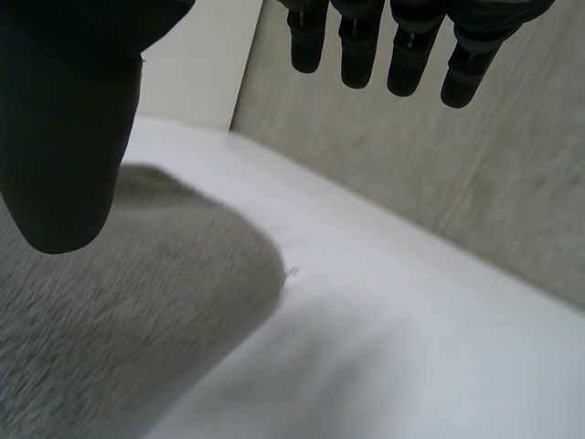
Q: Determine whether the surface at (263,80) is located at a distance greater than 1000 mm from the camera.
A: Nope.
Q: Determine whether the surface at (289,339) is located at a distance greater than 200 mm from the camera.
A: Yep.
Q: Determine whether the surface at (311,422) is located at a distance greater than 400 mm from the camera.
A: Nope.
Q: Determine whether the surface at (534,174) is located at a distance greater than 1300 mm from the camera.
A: Nope.
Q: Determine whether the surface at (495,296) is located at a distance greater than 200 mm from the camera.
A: Yep.
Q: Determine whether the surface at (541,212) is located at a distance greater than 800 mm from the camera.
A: Nope.
